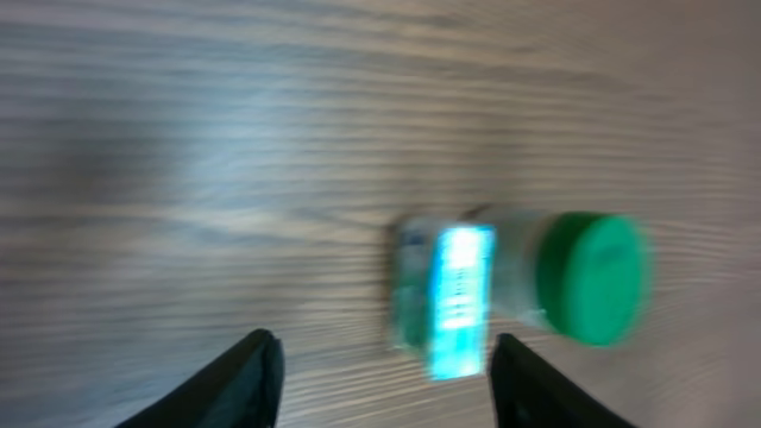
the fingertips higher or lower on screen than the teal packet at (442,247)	lower
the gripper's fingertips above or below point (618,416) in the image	above
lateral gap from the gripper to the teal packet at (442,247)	0.029 metres to the right
